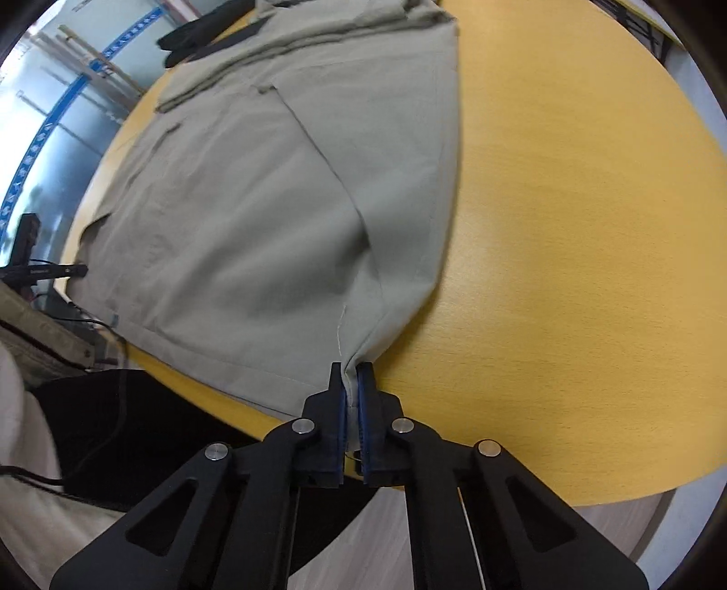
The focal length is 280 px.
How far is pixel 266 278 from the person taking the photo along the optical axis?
14.3cm

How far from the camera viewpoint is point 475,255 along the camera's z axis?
0.12m

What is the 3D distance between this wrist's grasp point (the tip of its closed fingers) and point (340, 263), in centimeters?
5.6

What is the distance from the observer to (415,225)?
126mm

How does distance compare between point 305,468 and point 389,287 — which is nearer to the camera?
point 305,468

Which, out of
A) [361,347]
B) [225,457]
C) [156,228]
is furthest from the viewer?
[156,228]

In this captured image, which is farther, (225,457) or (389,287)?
(389,287)

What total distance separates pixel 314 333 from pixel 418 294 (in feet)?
0.17

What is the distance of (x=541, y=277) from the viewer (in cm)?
10.9

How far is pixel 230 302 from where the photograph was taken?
0.15 metres

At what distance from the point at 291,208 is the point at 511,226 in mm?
118

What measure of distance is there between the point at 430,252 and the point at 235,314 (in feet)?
0.36

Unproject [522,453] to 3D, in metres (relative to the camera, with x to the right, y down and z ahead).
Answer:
(0.079, 0.070, 0.096)

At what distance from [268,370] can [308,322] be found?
1.34 inches

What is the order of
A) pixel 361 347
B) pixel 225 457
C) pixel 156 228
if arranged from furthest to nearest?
pixel 156 228, pixel 361 347, pixel 225 457

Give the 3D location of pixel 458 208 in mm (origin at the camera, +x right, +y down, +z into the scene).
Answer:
(55, -47, 129)

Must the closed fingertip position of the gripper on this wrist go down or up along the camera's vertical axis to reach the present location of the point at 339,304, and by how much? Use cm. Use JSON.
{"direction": "up", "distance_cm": 3.5}

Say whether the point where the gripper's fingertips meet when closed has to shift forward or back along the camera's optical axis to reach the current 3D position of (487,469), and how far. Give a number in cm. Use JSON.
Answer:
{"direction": "back", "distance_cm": 7.2}

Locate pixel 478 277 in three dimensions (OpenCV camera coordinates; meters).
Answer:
(0.060, -0.011, 0.120)

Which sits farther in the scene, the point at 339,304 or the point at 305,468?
the point at 339,304

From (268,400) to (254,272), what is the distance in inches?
2.70

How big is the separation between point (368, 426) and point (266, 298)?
0.301 feet

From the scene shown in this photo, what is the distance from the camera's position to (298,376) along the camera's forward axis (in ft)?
0.43

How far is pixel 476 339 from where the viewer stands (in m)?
0.12

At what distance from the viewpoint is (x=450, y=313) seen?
0.397 feet

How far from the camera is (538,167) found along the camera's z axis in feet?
0.39

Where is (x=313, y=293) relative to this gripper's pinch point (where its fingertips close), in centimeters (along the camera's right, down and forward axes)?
(-1.9, -4.0, 1.0)
